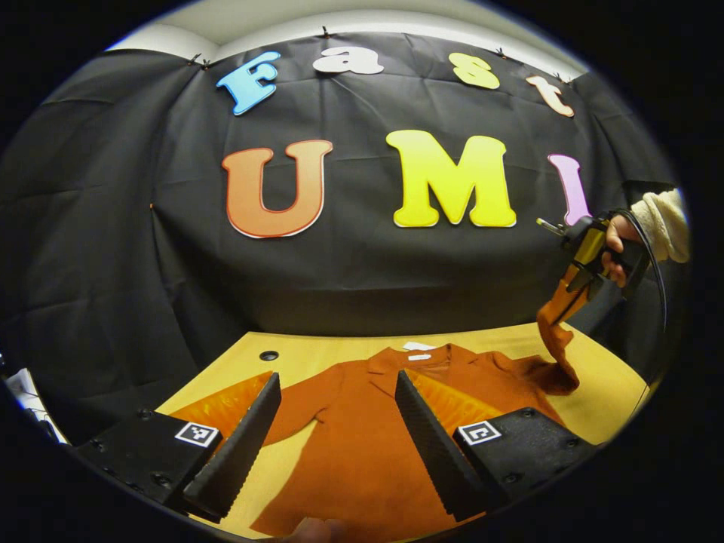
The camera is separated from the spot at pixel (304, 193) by 55.8 cm.
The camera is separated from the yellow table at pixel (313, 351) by 59.5 cm.
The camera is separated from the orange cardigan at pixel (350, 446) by 26.5 cm.
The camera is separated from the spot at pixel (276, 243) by 57.3 cm.
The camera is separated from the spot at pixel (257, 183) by 55.5 cm.
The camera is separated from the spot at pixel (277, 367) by 50.5 cm.
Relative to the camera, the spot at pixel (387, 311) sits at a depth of 61.9 cm.
